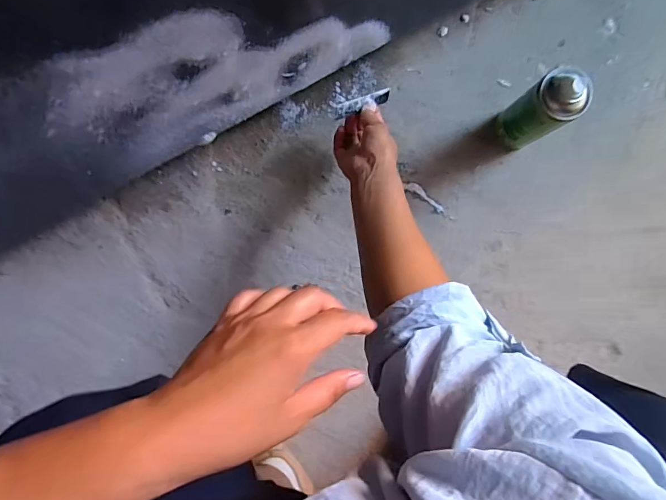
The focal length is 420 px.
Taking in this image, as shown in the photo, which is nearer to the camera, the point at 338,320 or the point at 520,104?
the point at 338,320

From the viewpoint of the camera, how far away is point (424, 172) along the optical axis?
63.4cm

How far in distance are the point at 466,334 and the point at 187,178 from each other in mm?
473

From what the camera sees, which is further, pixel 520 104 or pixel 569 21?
pixel 569 21

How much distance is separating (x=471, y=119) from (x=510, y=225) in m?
0.174

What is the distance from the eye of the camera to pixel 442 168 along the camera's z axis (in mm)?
635

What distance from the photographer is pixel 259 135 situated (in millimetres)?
637

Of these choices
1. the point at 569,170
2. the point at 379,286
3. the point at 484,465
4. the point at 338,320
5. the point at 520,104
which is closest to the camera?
the point at 484,465

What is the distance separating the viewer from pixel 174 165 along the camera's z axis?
0.634 meters

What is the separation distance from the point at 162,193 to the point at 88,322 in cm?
22.1

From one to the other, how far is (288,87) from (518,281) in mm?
448

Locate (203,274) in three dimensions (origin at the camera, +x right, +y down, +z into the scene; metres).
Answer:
(-0.190, 0.036, 0.638)

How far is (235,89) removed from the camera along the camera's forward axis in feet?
1.576

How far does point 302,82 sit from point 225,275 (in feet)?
0.972

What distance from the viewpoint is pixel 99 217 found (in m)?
0.633

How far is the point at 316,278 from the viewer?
25.12 inches

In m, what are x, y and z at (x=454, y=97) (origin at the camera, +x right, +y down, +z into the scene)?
(0.188, -0.234, 0.631)

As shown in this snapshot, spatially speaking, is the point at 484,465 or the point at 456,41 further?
the point at 456,41

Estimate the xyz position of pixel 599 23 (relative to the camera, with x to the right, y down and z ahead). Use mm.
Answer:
(424, -360, 633)

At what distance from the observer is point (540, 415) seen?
228mm

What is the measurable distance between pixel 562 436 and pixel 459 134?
0.503 metres

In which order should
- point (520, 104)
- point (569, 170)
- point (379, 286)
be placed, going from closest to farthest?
point (379, 286) < point (520, 104) < point (569, 170)

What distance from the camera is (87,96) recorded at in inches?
14.31
